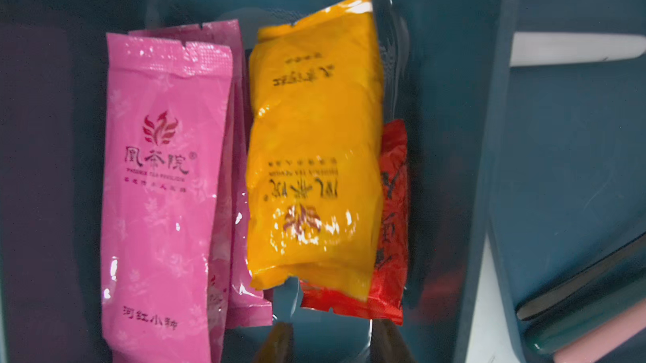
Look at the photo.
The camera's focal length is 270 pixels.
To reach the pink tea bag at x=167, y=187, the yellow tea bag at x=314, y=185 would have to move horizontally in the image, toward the left.
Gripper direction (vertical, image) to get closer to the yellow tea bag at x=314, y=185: up.
